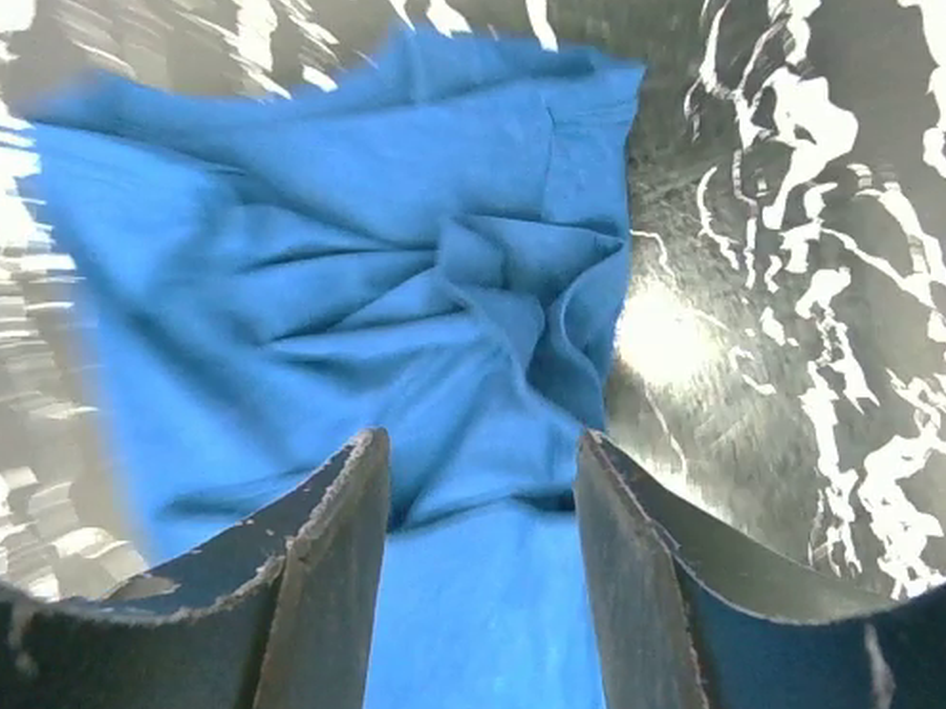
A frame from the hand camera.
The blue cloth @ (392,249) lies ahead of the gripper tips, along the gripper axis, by fifteen centimetres.
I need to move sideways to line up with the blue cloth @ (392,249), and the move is four centimetres left.
